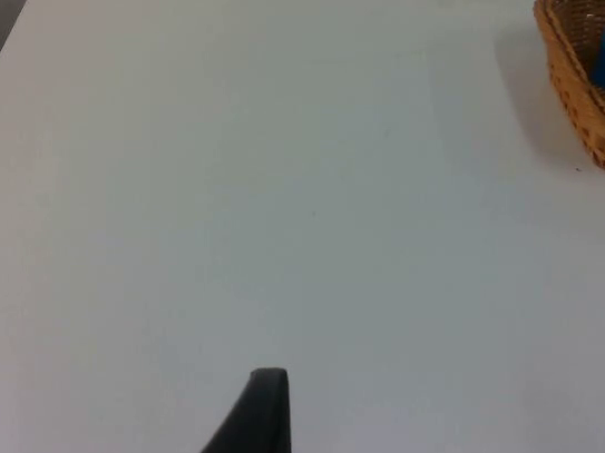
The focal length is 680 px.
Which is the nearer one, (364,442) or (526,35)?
(364,442)

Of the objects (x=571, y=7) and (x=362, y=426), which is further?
(x=571, y=7)

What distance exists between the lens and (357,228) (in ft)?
1.635

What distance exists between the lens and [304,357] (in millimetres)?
428

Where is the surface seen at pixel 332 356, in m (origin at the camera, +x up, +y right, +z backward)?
(-0.082, 0.019, -0.429)

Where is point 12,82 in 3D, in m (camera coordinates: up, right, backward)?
(0.126, -0.253, -0.604)

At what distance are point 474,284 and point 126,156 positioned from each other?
11.21 inches

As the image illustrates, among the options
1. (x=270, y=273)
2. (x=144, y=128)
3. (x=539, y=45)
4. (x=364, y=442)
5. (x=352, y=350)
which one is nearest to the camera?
(x=364, y=442)

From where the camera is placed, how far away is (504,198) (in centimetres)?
51.8

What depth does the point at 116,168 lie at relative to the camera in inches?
21.11

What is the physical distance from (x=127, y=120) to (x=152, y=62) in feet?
0.262

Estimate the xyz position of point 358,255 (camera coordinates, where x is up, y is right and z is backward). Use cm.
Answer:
(-2.1, 3.9, -48.2)

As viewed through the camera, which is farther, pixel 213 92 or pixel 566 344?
pixel 213 92

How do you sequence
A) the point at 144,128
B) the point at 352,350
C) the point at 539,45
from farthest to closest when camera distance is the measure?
the point at 539,45 > the point at 144,128 > the point at 352,350

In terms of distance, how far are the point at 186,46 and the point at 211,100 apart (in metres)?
0.084

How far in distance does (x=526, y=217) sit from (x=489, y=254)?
47mm

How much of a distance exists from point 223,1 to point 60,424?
17.78 inches

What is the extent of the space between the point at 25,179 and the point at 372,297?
28.1cm

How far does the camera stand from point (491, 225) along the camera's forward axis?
0.501 metres

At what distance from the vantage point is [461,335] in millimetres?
440

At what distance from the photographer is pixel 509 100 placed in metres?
0.591

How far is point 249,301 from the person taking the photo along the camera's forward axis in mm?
456

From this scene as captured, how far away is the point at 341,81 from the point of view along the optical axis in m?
0.608
